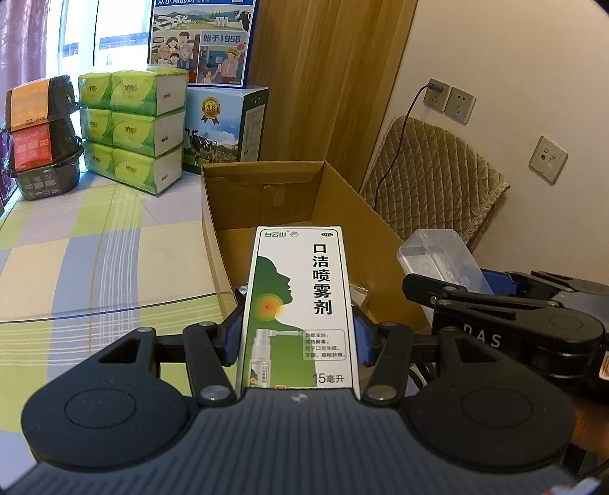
Depth order question: does the point at (x=457, y=69) come after the point at (x=59, y=296) going away from the camera? (Y/N) Answer: Y
Of the point at (x=159, y=265) and the point at (x=197, y=344), which one is farther from the camera? Answer in a sentence. Answer: Of the point at (x=197, y=344) and the point at (x=159, y=265), the more remote from the camera is the point at (x=159, y=265).
What's the z-distance of the point at (x=66, y=302) from the camera? Give it in meters. Answer in a sentence. Answer: The point at (x=66, y=302) has a depth from the camera of 0.300m.
How far away from the viewer does the point at (x=303, y=157) sit? Give it in meters. Answer in a sentence. Answer: Along the camera's viewing axis, the point at (x=303, y=157) is 0.853m out.
